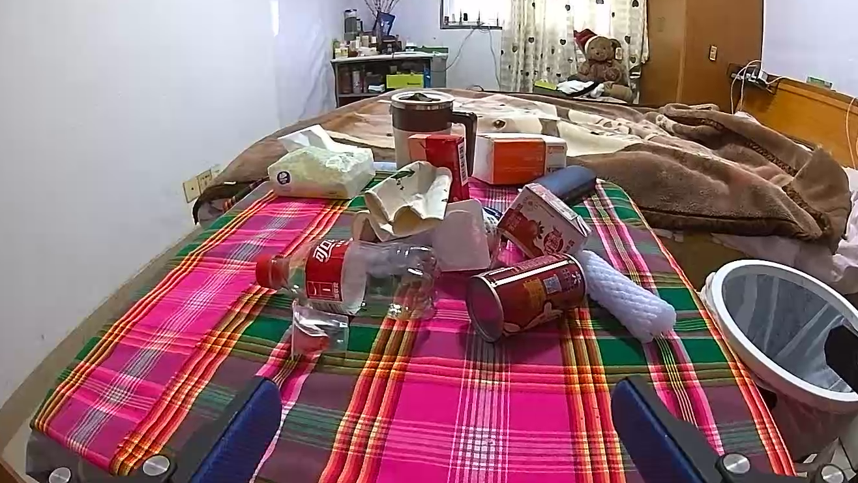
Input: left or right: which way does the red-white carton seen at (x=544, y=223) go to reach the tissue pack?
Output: Left
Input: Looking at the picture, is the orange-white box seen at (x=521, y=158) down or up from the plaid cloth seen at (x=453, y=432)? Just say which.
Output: Up
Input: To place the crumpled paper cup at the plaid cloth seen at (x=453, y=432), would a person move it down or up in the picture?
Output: Down
